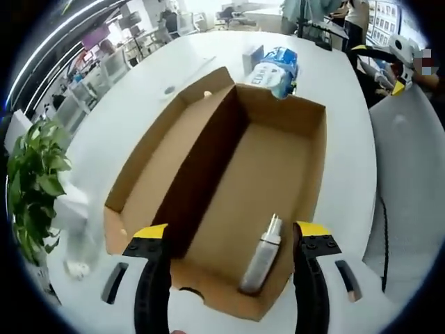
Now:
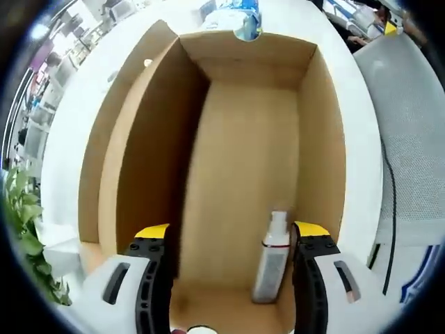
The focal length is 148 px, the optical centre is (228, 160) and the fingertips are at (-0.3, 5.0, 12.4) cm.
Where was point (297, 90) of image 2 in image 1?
[311, 139]
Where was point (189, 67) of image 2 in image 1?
[237, 108]
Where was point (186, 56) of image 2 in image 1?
[237, 99]
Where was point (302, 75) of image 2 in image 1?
[314, 128]
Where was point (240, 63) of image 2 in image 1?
[272, 113]
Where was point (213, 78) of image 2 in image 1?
[252, 119]
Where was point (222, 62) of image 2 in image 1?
[260, 109]
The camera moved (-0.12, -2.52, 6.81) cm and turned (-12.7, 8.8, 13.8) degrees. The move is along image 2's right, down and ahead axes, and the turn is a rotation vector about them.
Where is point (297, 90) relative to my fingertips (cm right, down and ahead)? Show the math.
Match in image 1: (311, 139)
Lens distortion: large, but it mostly cancels out here
Without the rotation = (311, 139) rotated by (12.7, -8.8, -13.8) degrees = (277, 90)
Parallax in x = 277 - 297 = -20 px
Pixels from centre = 277 - 228 = 49 px
Depth = (focal length * move right - pixels from centre * move ahead) / parallax = (148 * (-0.12) - 49 * 6.81) / (-20) = (-17.76 - 333.69) / (-20) = -351.45 / (-20) = 17.6 cm
Right of the camera ≈ 9.8 cm
Down from the camera ≈ -9.9 cm
From the fingertips = (right, down, depth) - fingertips = (9.8, -9.9, 17.6) - (-0.3, 5.0, 12.4) = (10.1, -14.9, 5.2) cm
Between the fingers? no
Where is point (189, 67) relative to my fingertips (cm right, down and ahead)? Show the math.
Match in image 1: (237, 108)
Lens distortion: too large to triangulate
Depth by eye ≈ 14.8 cm
Right of the camera ≈ -4.7 cm
Down from the camera ≈ -11.3 cm
From the fingertips = (right, down, depth) - fingertips = (-4.7, -11.3, 14.8) - (-0.3, 5.0, 12.4) = (-4.4, -16.3, 2.4) cm
Between the fingers? no
